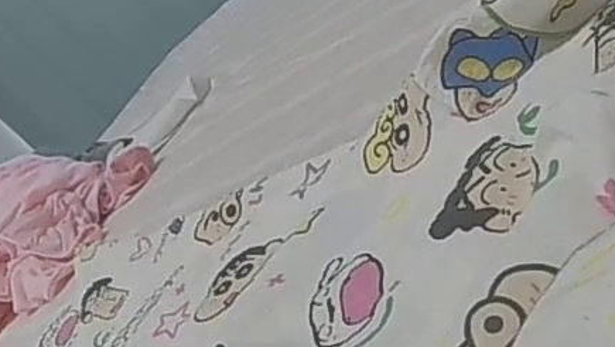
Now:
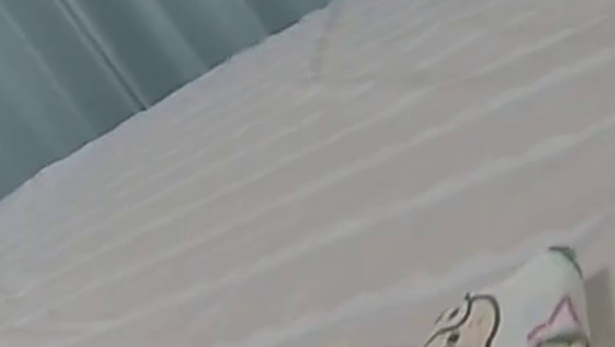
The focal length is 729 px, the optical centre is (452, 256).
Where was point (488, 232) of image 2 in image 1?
out of view
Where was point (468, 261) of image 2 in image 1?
out of view
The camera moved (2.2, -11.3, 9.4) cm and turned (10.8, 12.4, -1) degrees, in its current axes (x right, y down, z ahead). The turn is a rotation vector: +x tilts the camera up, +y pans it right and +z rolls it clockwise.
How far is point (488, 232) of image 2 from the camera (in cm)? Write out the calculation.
Same point in image 1: out of view, so can't triangulate
Estimated depth ≈ 31.0 cm
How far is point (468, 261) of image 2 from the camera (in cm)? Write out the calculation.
Same point in image 1: out of view, so can't triangulate
Estimated depth ≈ 29.9 cm
